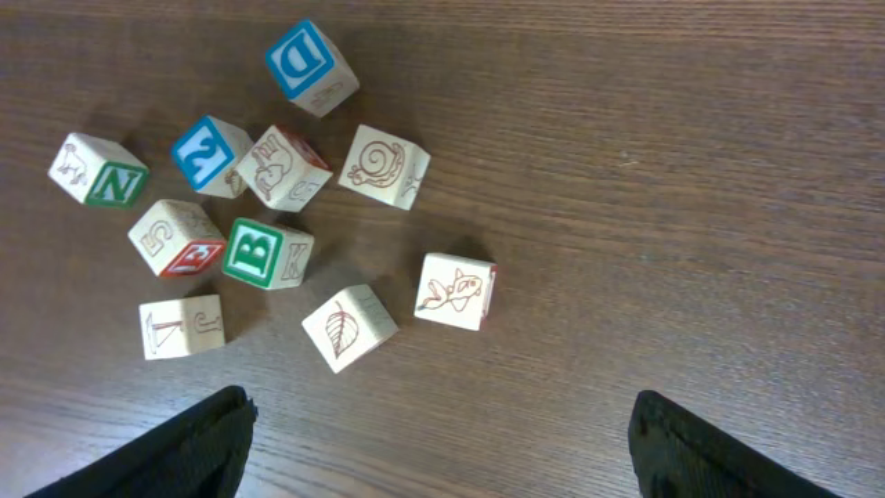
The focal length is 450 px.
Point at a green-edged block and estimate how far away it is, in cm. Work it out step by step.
Position in the image: (256, 240)
Edge pixels: (244, 279), (261, 222)
Apparent size = sqrt((261 - 244)^2 + (279 - 222)^2) = 59 px
Real size ≈ 3.0 cm
Depth = focal length * real size / apparent size = 450 * 3.0 / 59 = 22.9 cm
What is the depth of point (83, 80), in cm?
29.1
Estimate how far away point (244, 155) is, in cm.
24.0
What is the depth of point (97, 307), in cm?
28.5
